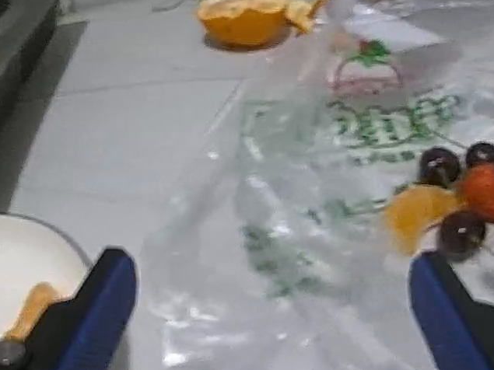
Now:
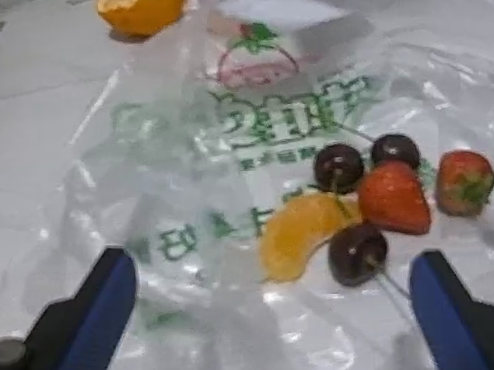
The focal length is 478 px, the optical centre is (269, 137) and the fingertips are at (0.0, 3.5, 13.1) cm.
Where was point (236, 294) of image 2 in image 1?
[366, 264]
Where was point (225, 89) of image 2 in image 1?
[335, 97]
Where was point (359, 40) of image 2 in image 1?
[451, 63]
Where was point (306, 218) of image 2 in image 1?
[418, 204]
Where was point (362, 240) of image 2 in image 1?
[468, 223]
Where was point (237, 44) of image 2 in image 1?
[353, 58]
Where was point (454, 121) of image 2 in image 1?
out of view
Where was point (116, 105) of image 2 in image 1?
[249, 100]
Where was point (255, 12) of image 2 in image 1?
[372, 31]
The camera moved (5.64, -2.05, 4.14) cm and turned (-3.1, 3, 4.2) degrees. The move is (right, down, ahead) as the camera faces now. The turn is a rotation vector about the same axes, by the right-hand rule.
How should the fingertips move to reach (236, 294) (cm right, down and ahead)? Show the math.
Match in image 1: (366, 264)
Lens distortion: small
Corrected for the turn = (366, 264) rotated by (3.1, -3, -4.2) degrees = (347, 229)
Shift in x = 347 - 236 = 111 px
Pixels from centre = 347 - 269 = 78 px
Depth = (focal length * move right - pixels from centre * move ahead) / shift = (478 * 5.64 - 78 * 4.14) / 111 = (2695.92 - 322.92) / 111 = 2373 / 111 = 21.4 cm
Right of the camera ≈ -1.5 cm
Down from the camera ≈ 7.4 cm
Offset = (right, down, depth) - fingertips = (-1.5, 7.4, 21.4) - (0.0, 3.5, 13.1) = (-1.5, 3.9, 8.3) cm
Between the fingers? no
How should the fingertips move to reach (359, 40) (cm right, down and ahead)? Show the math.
Match in image 1: (451, 63)
Lens distortion: too large to triangulate
Depth by eye ≈ 30.4 cm
Right of the camera ≈ 5.9 cm
Down from the camera ≈ -6.4 cm
Offset = (right, down, depth) - fingertips = (5.9, -6.4, 30.4) - (0.0, 3.5, 13.1) = (5.9, -9.9, 17.3) cm
Between the fingers? no
